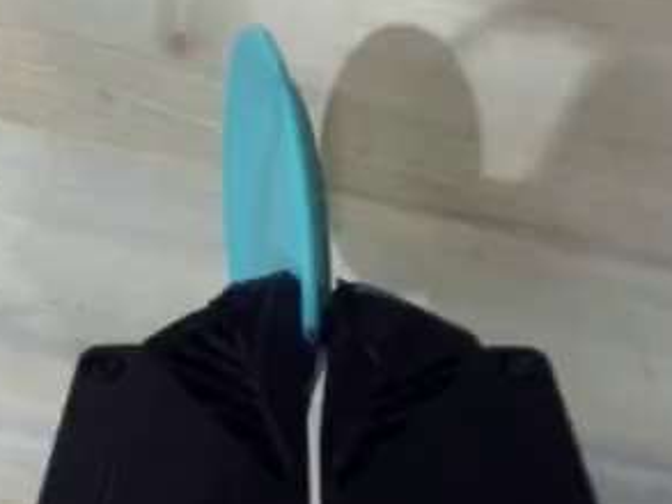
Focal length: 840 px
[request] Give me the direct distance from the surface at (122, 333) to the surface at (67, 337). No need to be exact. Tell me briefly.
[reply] ~3 cm
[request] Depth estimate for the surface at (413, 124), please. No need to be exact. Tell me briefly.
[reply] Roughly 37 cm from the viewpoint.
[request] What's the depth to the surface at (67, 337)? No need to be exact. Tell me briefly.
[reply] Roughly 42 cm.
